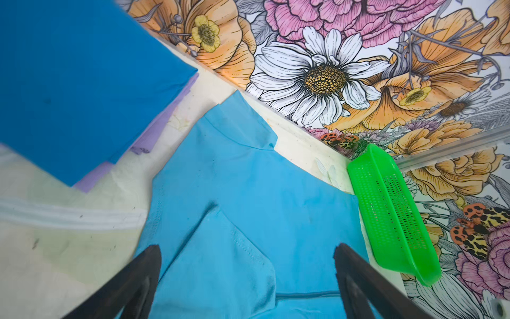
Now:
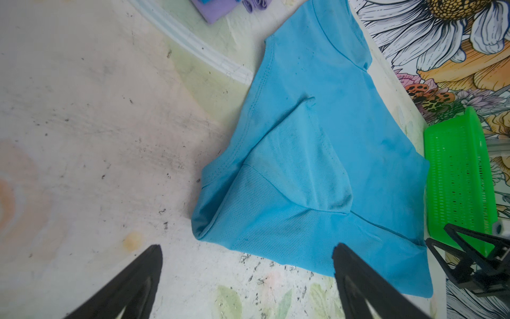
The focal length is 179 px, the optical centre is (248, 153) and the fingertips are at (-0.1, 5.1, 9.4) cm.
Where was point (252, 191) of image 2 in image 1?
out of view
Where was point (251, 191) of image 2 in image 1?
out of view
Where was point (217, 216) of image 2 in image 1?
out of view
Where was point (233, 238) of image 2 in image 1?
out of view
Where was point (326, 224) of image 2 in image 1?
out of view
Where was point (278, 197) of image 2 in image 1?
out of view
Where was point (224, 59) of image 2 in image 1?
[110, 214]
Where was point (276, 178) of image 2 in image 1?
[184, 314]
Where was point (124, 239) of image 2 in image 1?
out of view
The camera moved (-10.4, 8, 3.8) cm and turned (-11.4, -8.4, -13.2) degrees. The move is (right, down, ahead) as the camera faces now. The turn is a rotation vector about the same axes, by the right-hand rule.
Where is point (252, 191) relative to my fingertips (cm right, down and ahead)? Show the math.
In image 1: out of view, so can't triangulate
Depth ≈ 17.0 cm
Right of the camera ≈ 0.4 cm
Down from the camera ≈ 3.3 cm
From the fingertips = (right, down, depth) - fingertips = (0.4, 3.3, 17.0) - (-0.1, 5.1, 9.4) = (0.5, -1.8, 7.6) cm
Between the fingers? no
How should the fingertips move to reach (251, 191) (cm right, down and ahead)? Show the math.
In image 1: out of view, so can't triangulate
Depth ≈ 17.0 cm
Right of the camera ≈ 0.3 cm
Down from the camera ≈ 3.4 cm
From the fingertips = (right, down, depth) - fingertips = (0.3, 3.4, 17.0) - (-0.1, 5.1, 9.4) = (0.4, -1.7, 7.6) cm
Between the fingers? no
